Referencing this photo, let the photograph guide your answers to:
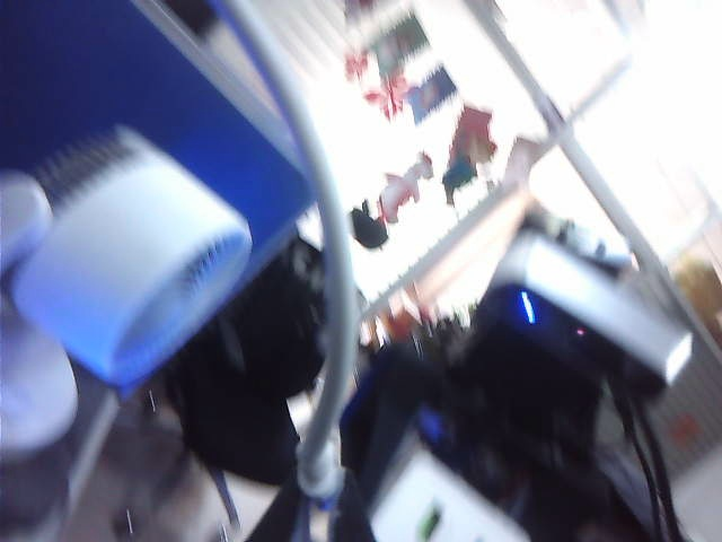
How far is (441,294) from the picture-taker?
278.8 centimetres

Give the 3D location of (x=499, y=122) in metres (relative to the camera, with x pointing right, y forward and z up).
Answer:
(0.648, 2.594, 0.756)

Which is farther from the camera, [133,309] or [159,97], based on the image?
[159,97]

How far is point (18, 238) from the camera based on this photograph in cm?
39.3

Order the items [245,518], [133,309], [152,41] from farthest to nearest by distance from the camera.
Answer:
[245,518], [152,41], [133,309]

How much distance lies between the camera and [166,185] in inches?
17.87

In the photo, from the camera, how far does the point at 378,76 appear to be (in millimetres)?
2480

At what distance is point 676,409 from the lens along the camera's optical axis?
2.832 meters

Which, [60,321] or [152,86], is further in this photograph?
[152,86]

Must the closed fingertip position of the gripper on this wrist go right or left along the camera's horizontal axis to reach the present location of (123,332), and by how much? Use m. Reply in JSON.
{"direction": "left", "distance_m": 0.209}

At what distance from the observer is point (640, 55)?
8.300 feet

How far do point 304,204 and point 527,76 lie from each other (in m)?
2.182

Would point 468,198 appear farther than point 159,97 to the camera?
Yes

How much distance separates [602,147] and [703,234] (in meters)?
0.697

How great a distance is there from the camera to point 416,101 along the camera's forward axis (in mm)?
2509

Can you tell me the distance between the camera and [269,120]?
0.716 meters

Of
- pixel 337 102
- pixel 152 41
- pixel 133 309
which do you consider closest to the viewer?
pixel 133 309

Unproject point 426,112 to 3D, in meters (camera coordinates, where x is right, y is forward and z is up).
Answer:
(0.276, 2.521, 0.786)

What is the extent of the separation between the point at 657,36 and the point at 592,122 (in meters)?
0.506

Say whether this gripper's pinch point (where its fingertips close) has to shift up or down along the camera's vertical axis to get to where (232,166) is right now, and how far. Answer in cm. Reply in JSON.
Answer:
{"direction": "up", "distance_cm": 18.5}

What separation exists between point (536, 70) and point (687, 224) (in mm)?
1111

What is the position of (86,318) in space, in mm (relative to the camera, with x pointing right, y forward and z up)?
(-238, 431, -39)

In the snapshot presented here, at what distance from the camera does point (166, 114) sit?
0.673m

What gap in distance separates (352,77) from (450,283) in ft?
3.845

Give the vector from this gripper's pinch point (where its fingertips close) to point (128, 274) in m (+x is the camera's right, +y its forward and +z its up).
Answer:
(-0.191, 0.329, 0.036)

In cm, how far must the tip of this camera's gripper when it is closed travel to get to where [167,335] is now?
49.1

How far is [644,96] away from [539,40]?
594 millimetres
